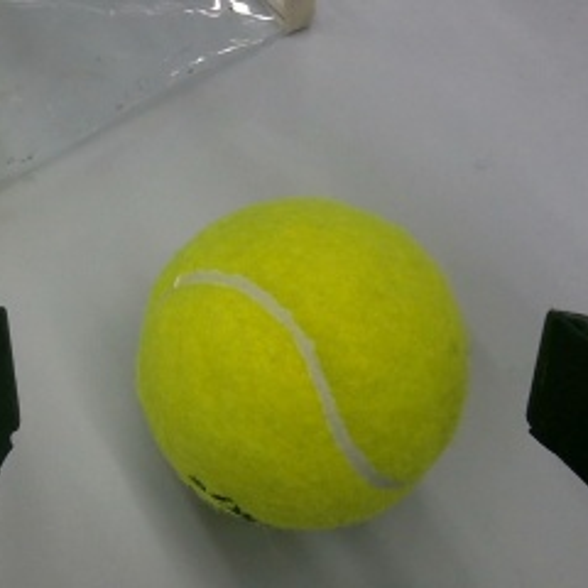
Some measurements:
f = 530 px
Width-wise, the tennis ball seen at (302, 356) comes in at 2.3 inches.
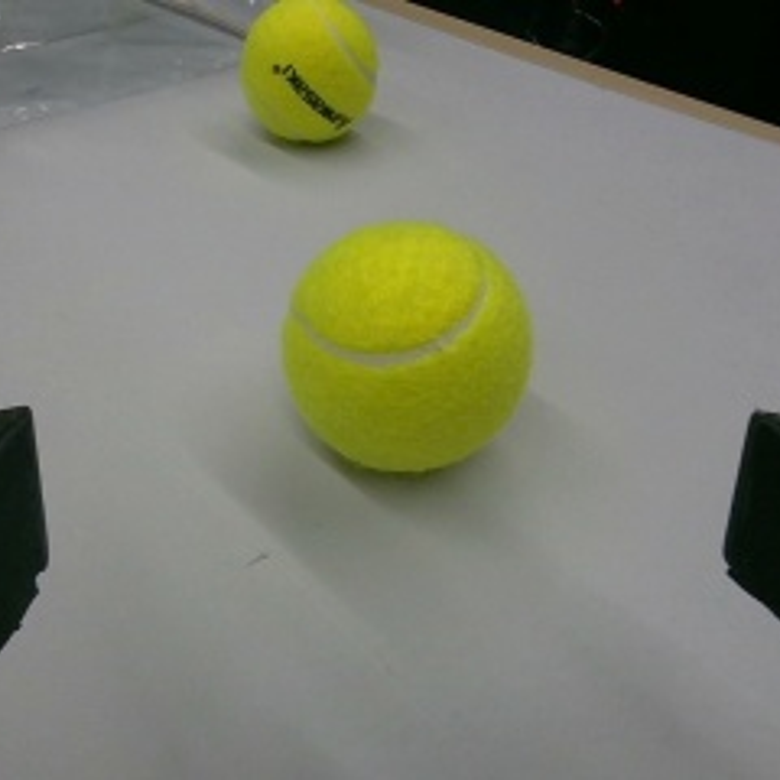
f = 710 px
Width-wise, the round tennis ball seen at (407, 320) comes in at 2.4 inches.
